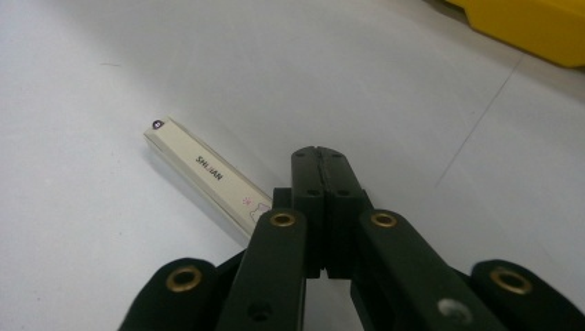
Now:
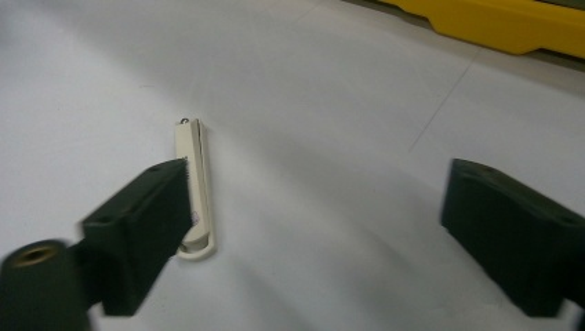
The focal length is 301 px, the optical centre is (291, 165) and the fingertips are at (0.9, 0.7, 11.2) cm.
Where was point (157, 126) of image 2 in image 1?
[120, 122]
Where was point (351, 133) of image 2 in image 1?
[365, 154]
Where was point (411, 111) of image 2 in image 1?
[440, 130]
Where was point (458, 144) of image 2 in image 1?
[496, 181]
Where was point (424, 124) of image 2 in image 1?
[455, 151]
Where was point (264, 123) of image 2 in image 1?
[257, 130]
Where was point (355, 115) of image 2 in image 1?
[371, 130]
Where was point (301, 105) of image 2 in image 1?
[305, 110]
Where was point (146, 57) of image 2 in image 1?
[113, 24]
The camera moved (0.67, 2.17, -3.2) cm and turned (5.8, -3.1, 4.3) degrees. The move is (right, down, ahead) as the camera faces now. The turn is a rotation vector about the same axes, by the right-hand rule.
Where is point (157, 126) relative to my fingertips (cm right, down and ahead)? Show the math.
In image 1: (120, 122)
Lens distortion: small
Corrected for the turn = (120, 122) rotated by (-5.8, 3.1, -4.3) degrees = (141, 165)
Shift in y = 165 - 126 = 39 px
Pixels from centre = 165 - 165 = 0 px
Depth = (focal length * move down - pixels from centre * move ahead) / shift = (301 * 2.17 - 0 * (-3.2)) / 39 = (653.17 - 0) / 39 = 653.17 / 39 = 16.7 cm
Right of the camera = (x - centre x) * depth / focal length = (157 - 291) * 16.7 / 301 = -7.4 cm
Down from the camera = (y - centre y) * depth / focal length = (126 - 165) * 16.7 / 301 = -2.2 cm
Offset = (right, down, depth) - fingertips = (-7.4, -2.2, 16.7) - (0.9, 0.7, 11.2) = (-8.3, -2.9, 5.5) cm
Between the fingers? no
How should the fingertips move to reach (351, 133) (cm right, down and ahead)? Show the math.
In image 1: (365, 154)
Lens distortion: small
Corrected for the turn = (365, 154) rotated by (-5.8, 3.1, -4.3) degrees = (383, 178)
Shift in y = 178 - 133 = 45 px
Pixels from centre = 178 - 165 = 13 px
Depth = (focal length * move down - pixels from centre * move ahead) / shift = (301 * 2.17 - 13 * (-3.2)) / 45 = (653.17 - (-41.6)) / 45 = 694.77 / 45 = 15.4 cm
Right of the camera = (x - centre x) * depth / focal length = (351 - 291) * 15.4 / 301 = 3.1 cm
Down from the camera = (y - centre y) * depth / focal length = (133 - 165) * 15.4 / 301 = -1.6 cm
Offset = (right, down, depth) - fingertips = (3.1, -1.6, 15.4) - (0.9, 0.7, 11.2) = (2.2, -2.3, 4.2) cm
Between the fingers? no
